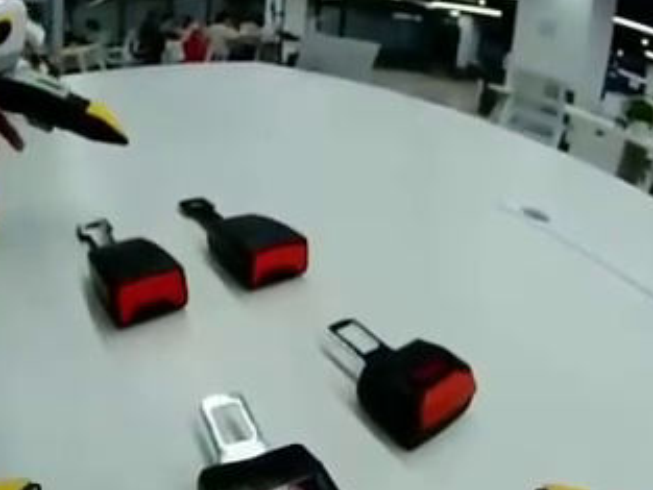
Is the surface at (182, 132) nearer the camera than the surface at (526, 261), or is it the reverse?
surface at (526, 261)

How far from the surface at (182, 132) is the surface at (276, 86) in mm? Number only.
591

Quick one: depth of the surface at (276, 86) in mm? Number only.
1169

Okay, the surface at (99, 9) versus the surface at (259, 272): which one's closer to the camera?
surface at (259, 272)

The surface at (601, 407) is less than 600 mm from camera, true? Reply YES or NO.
YES

